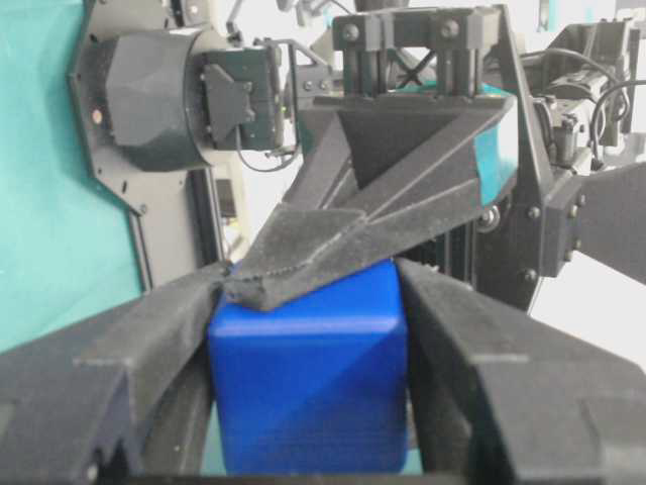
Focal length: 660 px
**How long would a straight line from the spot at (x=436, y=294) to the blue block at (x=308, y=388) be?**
About 3.0 centimetres.

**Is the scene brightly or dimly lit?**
Brightly lit

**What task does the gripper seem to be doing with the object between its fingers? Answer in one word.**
Grasping

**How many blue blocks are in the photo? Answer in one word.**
One

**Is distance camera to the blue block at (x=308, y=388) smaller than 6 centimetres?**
No.

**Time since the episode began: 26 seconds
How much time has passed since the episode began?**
26 seconds have passed since the episode began.

